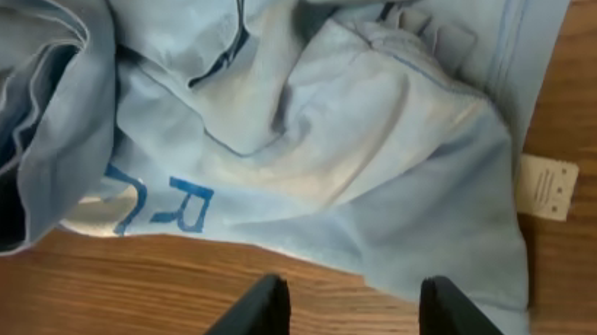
[request] Please tell me the depth of pixel (x=366, y=255) as seen from the camera. Round it. Say it as you would aloud.
[reply] twenty-one centimetres
[request] Please tell me the depth of pixel (x=206, y=66) as seen from the camera. Round it. Say it as you would aloud.
[reply] twenty-one centimetres
[request] Please tell me the depth of pixel (x=449, y=61) as seen from the camera. Round it. Say it as you would aloud.
[reply] nineteen centimetres
